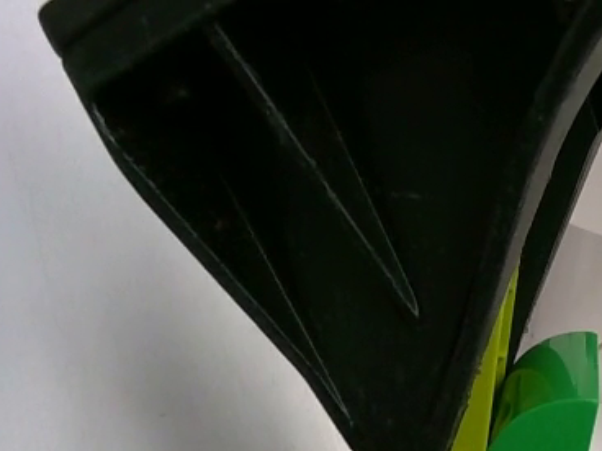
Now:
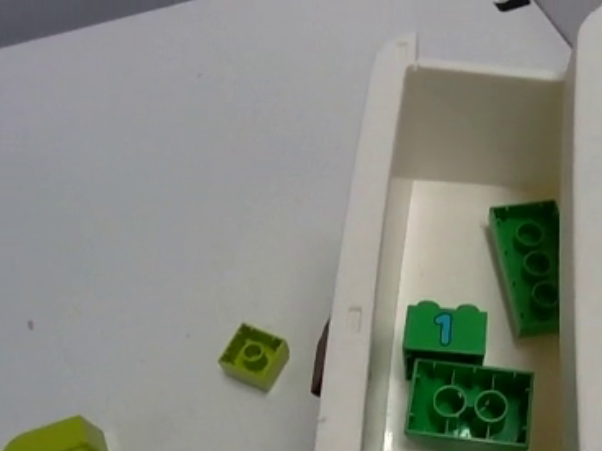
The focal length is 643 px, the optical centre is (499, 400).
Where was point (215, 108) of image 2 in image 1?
out of view
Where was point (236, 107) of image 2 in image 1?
out of view
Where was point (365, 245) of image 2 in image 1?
out of view
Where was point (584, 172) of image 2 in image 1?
out of view
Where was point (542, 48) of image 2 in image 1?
out of view
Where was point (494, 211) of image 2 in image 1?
out of view
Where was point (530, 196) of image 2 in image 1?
out of view
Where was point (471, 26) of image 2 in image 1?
out of view
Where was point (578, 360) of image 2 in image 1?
out of view
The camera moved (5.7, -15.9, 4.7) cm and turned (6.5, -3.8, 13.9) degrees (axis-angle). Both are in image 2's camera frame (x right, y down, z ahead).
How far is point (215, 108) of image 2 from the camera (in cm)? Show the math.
Same point in image 1: out of view, so can't triangulate
Depth ≈ 51.0 cm
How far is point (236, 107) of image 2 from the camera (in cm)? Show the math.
Same point in image 1: out of view, so can't triangulate
Depth ≈ 51.3 cm
